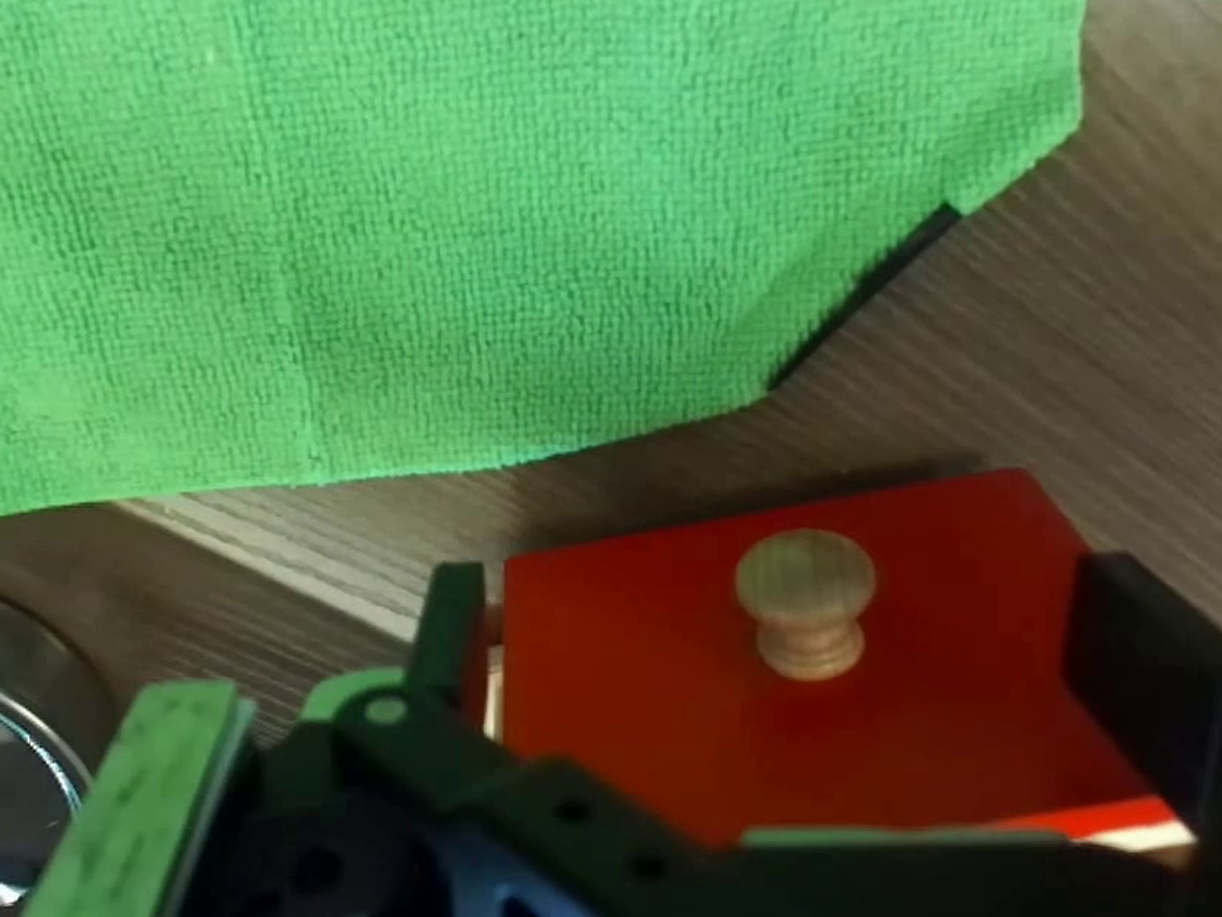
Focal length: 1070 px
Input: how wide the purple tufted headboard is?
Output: I can't see the purple tufted headboard here.
